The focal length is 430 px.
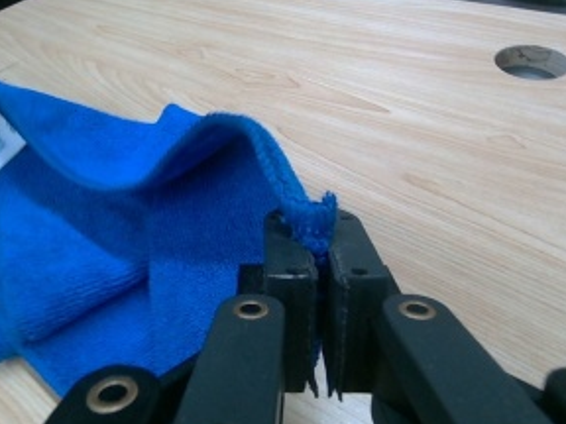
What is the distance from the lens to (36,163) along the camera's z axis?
220 millimetres

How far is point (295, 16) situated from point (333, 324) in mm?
384

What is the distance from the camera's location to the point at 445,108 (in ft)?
0.938

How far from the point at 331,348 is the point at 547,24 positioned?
37.9 centimetres

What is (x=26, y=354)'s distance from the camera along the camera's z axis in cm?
18.1

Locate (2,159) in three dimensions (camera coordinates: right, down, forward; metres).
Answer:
(-0.147, -0.027, 0.219)

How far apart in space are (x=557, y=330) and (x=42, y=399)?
217 millimetres

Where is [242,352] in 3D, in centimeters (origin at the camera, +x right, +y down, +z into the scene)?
(-0.6, 2.0, 6.1)

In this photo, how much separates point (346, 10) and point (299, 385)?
393 mm

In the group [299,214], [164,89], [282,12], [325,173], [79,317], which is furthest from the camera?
[282,12]

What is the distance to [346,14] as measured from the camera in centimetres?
39.5

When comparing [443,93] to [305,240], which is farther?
[443,93]

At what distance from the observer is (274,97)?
31.4 cm

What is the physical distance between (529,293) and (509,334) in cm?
2.4

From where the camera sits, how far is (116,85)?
0.350 m

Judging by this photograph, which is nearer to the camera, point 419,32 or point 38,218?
point 38,218

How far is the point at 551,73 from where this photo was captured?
302mm

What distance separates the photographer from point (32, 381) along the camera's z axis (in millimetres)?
182

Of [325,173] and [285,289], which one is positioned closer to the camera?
[285,289]

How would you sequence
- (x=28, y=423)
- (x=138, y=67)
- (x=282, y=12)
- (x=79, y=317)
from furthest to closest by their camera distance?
(x=282, y=12) > (x=138, y=67) > (x=79, y=317) > (x=28, y=423)

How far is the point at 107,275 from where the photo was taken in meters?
0.199

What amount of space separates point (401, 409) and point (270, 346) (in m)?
0.023

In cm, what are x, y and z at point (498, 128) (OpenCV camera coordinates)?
(13.3, -5.2, 26.8)
